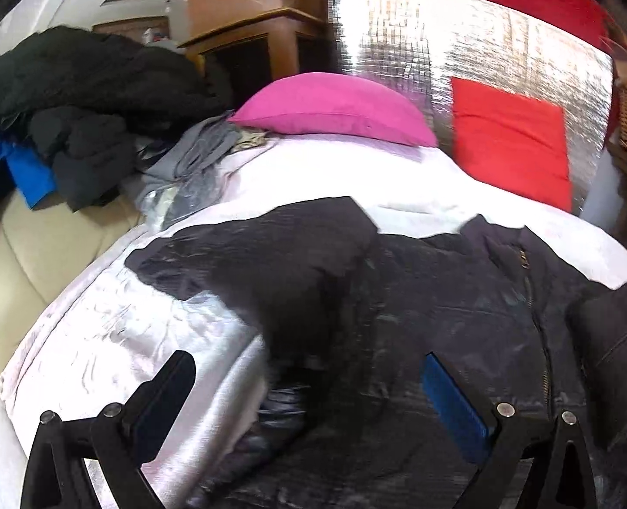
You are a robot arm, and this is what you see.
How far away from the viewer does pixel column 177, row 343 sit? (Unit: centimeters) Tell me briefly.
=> About 23.2 cm from the camera.
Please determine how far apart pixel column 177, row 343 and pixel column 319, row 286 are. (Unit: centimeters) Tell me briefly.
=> Around 17.5 cm.
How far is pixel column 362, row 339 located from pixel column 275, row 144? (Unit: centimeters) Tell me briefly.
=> Around 45.2 cm.
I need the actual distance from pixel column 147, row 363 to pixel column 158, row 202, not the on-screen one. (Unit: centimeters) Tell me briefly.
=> The distance is about 32.8 cm.
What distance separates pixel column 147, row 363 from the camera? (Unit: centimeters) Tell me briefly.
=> Depth: 21.1 cm.
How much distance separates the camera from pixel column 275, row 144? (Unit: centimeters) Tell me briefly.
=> 52.5 cm, roughly.
